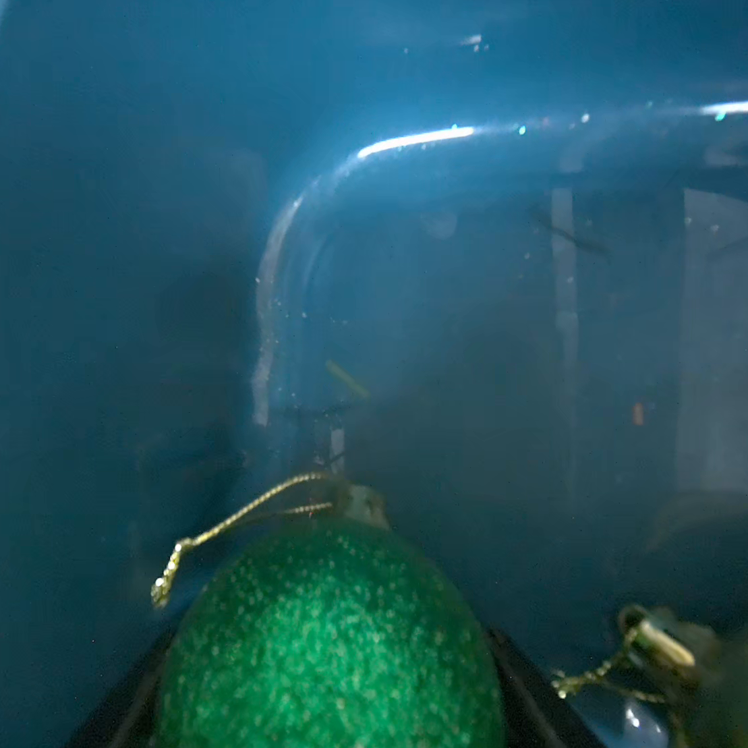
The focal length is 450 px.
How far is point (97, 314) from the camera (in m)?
0.07
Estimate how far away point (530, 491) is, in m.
0.10
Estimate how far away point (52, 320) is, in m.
0.07
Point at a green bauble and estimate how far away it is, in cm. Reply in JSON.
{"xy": [330, 685], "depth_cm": 6.3}
